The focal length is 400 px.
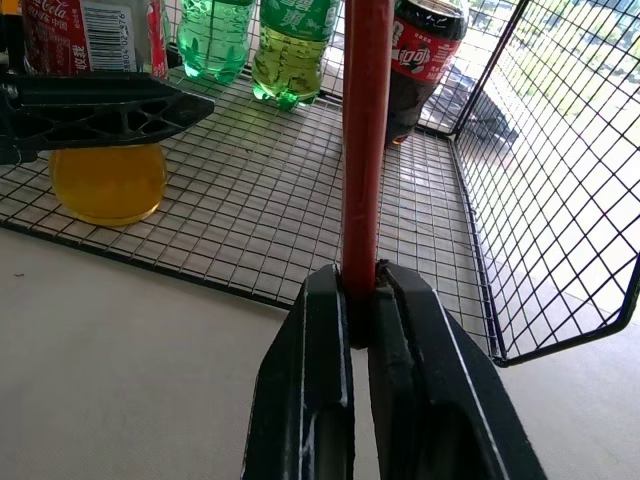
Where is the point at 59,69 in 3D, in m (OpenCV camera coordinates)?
(-0.100, -0.065, 0.152)

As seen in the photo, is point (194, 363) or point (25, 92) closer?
point (25, 92)

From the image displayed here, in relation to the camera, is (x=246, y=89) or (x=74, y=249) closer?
(x=74, y=249)

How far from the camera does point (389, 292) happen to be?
0.265 ft

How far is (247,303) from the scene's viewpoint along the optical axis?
19.7 centimetres

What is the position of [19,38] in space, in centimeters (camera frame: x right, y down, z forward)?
(-11.3, -7.6, 15.0)

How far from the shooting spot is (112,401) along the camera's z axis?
0.147 meters

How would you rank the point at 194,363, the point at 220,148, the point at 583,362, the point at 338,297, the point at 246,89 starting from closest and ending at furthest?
the point at 338,297
the point at 194,363
the point at 583,362
the point at 220,148
the point at 246,89

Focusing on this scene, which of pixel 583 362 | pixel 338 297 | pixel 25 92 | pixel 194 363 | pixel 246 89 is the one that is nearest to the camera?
pixel 338 297

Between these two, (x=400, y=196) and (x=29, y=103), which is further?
(x=400, y=196)

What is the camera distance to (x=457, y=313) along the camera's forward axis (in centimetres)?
22.8

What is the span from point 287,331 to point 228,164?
222mm

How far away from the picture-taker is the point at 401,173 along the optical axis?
33.0cm

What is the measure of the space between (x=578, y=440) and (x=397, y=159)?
23.6cm

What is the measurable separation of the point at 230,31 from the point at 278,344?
1.015ft

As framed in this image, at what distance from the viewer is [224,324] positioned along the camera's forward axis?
18.5 centimetres

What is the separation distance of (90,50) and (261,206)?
126 millimetres

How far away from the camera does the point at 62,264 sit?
185 millimetres

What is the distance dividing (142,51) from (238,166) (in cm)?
11.9

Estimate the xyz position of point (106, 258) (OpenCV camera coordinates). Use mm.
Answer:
(-103, 10, 194)

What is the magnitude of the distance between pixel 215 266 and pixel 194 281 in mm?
15

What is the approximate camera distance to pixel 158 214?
0.735 feet

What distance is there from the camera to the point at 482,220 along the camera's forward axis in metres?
0.300
